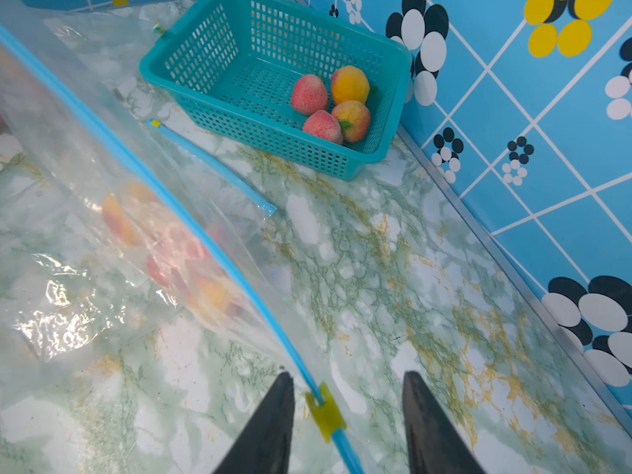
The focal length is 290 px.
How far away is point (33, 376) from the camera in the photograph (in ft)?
1.113

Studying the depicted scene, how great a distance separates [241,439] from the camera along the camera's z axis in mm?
67

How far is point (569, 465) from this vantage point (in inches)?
13.87

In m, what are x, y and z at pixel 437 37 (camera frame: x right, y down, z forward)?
(0.188, -0.287, 0.415)

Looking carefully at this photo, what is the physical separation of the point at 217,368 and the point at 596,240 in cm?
49.5

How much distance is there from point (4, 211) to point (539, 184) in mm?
709

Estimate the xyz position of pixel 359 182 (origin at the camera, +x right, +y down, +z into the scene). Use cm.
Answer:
(7.9, -8.8, 48.7)

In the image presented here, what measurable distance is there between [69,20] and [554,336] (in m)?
0.978

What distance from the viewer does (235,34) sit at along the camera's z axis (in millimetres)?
536

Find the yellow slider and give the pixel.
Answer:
(326, 411)

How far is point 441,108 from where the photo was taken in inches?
18.17

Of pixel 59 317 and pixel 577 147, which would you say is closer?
pixel 577 147

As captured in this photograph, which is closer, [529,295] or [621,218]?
[621,218]

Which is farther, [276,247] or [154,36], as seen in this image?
[154,36]

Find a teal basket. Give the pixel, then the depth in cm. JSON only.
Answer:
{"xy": [200, 54], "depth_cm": 48.0}

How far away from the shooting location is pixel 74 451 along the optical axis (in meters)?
0.318

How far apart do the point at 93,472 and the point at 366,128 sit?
52.2 centimetres

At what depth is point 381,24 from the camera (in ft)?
1.639

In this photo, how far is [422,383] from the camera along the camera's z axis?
8.7 cm
